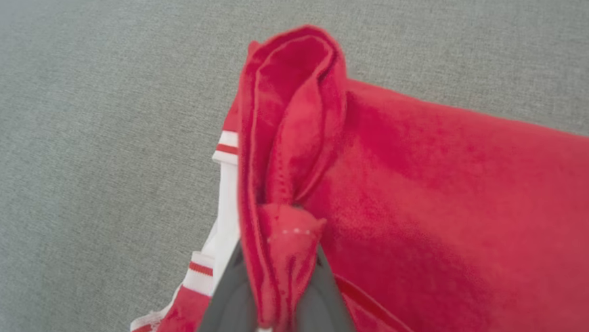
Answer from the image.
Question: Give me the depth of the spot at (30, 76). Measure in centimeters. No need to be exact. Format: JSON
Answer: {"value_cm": 28}

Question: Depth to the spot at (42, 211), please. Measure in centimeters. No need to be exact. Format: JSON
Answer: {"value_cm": 21}

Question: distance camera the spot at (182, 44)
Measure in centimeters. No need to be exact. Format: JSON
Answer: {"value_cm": 25}

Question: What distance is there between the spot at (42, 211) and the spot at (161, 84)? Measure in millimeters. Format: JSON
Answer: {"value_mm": 115}

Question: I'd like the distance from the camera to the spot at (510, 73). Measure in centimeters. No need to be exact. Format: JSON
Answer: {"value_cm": 18}

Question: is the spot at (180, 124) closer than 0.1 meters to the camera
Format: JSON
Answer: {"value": false}

